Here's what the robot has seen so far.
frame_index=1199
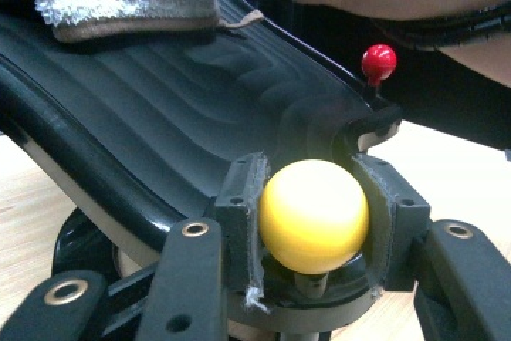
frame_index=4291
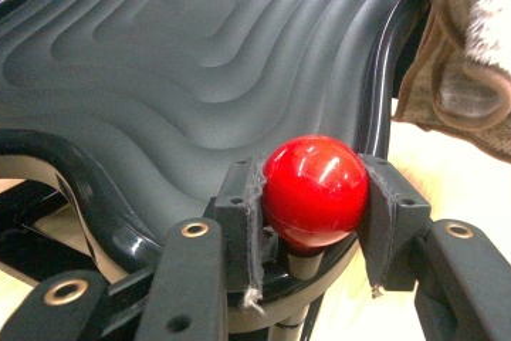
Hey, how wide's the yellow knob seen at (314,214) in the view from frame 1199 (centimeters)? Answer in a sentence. Measured across, the yellow knob seen at (314,214) in the view from frame 1199 comes to 3.2 centimeters.
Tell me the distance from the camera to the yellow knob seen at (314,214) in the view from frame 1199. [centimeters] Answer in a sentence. The yellow knob seen at (314,214) in the view from frame 1199 lies at roughly 8.0 centimeters from the camera.
